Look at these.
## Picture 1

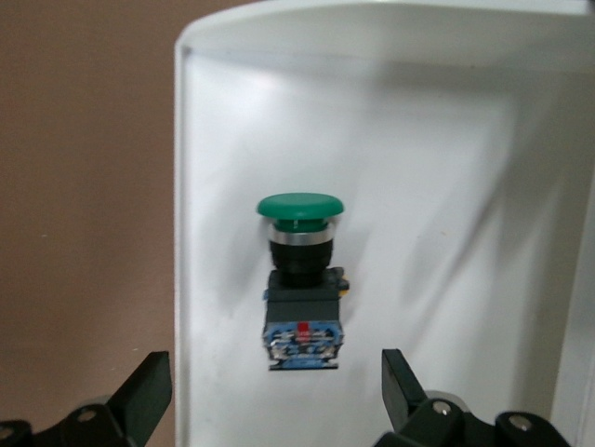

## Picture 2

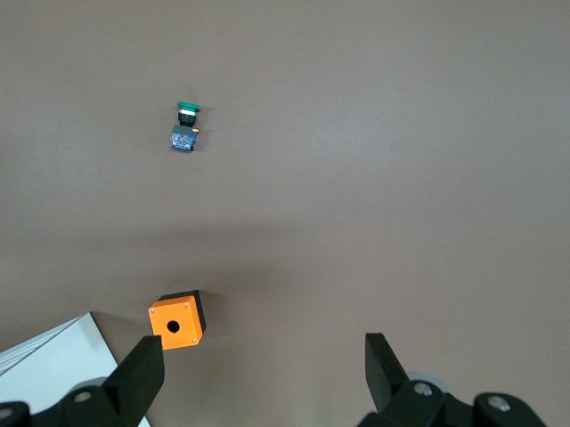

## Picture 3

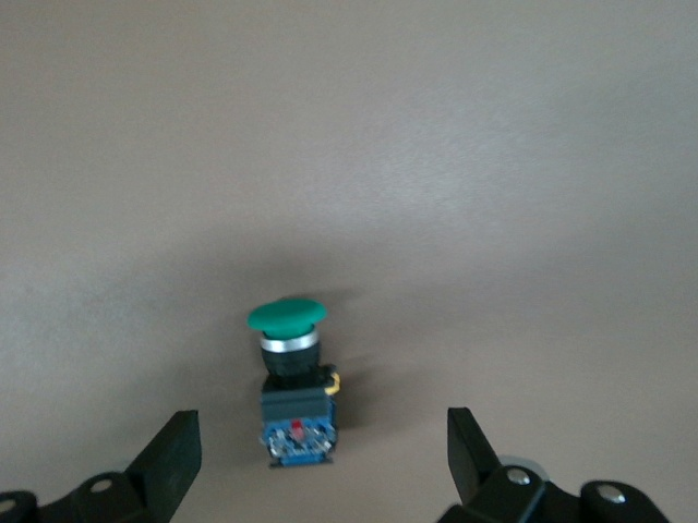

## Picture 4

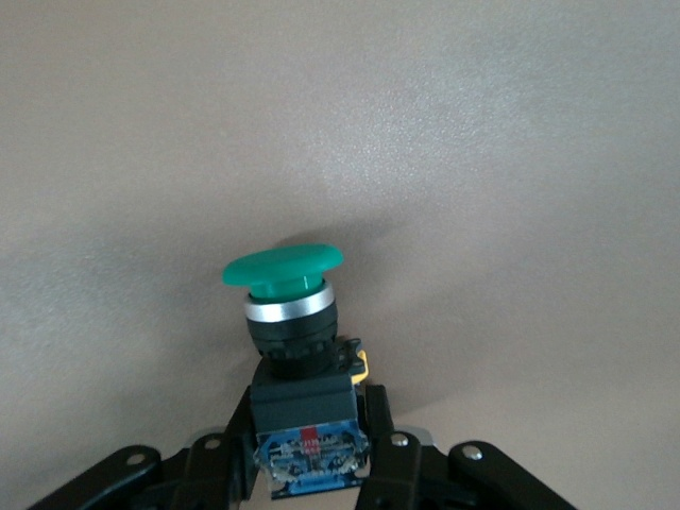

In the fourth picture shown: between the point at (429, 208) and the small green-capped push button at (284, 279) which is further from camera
The point at (429, 208).

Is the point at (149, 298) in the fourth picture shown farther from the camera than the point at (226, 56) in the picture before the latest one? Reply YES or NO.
NO.

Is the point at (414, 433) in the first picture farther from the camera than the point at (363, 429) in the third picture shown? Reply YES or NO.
NO.

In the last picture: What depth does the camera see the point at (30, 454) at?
Roughly 16.2 centimetres.

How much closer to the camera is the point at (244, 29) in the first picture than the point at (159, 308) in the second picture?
36.0 centimetres.

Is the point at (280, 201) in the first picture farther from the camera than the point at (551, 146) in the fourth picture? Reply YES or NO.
YES.

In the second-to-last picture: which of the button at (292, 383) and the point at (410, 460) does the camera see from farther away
The point at (410, 460).

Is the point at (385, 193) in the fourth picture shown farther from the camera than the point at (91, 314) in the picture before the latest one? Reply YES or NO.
NO.

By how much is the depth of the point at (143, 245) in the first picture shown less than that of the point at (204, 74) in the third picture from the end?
33.2 centimetres.

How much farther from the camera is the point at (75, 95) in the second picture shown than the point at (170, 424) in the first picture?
32.1 centimetres.

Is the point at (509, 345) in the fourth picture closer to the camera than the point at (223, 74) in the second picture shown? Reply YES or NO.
YES.

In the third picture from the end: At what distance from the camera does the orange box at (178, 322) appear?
Roughly 58.2 centimetres.

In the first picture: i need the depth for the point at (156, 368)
Roughly 13.6 centimetres.

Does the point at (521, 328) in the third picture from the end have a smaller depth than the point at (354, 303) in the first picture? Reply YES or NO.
NO.

